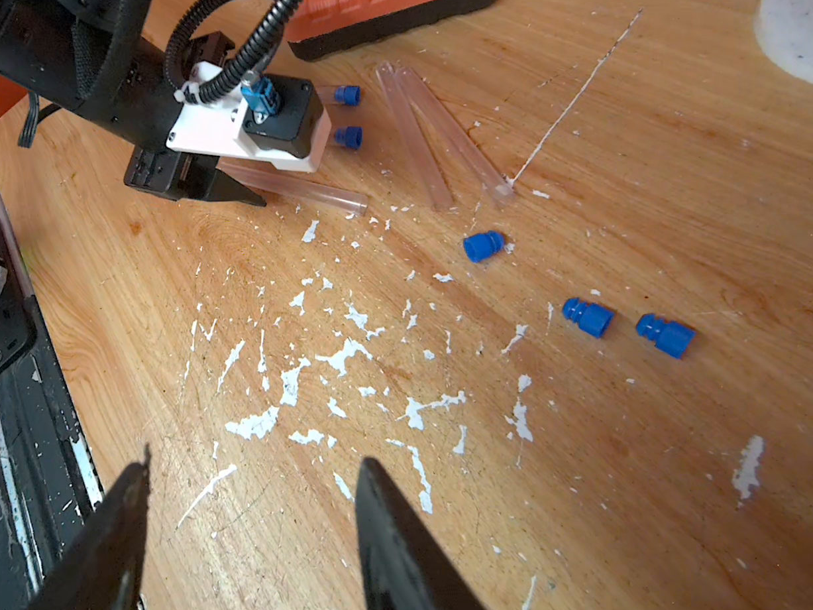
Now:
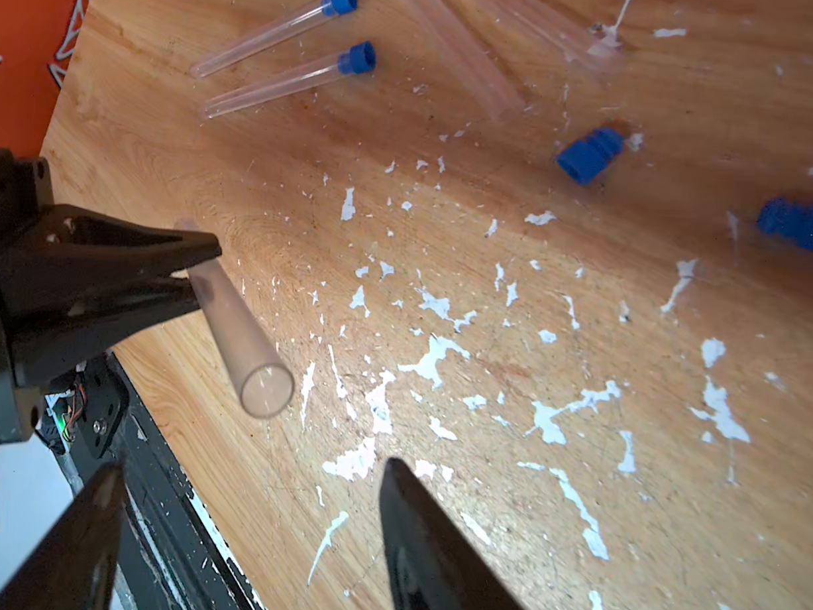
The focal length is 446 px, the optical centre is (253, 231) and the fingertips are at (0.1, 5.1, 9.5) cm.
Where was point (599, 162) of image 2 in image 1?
[486, 253]
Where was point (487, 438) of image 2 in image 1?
[369, 419]
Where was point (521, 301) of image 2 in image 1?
[417, 327]
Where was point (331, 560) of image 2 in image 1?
[208, 505]
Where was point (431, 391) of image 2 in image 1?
[336, 378]
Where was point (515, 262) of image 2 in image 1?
[420, 302]
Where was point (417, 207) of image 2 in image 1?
[362, 247]
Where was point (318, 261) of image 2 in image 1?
[273, 265]
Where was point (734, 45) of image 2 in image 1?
[570, 213]
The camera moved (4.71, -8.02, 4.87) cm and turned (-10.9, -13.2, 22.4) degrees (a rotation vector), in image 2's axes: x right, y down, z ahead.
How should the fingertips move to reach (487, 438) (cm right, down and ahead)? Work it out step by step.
In image 1: (369, 419)
Lens distortion: small
With the camera's turn undone = (369, 419) rotated by (10.9, 13.2, -22.4) degrees = (529, 261)
Parallax in y = 261 - 438 = -177 px
Pixels from centre = 261 - 231 = 30 px
Depth = (focal length * move down - pixels from centre * move ahead) / parallax = (446 * (-8.02) - 30 * 4.87) / (-177) = (-3576.92 - 146.1) / (-177) = -3723.02 / (-177) = 21.0 cm
Right of the camera: about 11.0 cm
Down from the camera: about 9.2 cm
From the fingertips = (right, down, depth) - fingertips = (11.0, 9.2, 21.0) - (0.1, 5.1, 9.5) = (10.9, 4.1, 11.5) cm
Between the fingers? no
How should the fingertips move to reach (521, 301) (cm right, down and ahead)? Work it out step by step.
In image 1: (417, 327)
Lens distortion: small
With the camera's turn undone = (417, 327) rotated by (10.9, 13.2, -22.4) degrees = (554, 150)
Parallax in y = 150 - 301 = -151 px
Pixels from centre = 150 - 231 = -81 px
Depth = (focal length * move down - pixels from centre * move ahead) / parallax = (446 * (-8.02) - (-81) * 4.87) / (-151) = (-3576.92 - (-394.47)) / (-151) = -3182.45 / (-151) = 21.1 cm
Right of the camera: about 12.7 cm
Down from the camera: about 3.1 cm
From the fingertips = (right, down, depth) - fingertips = (12.7, 3.1, 21.1) - (0.1, 5.1, 9.5) = (12.6, -2.0, 11.6) cm
Between the fingers? no
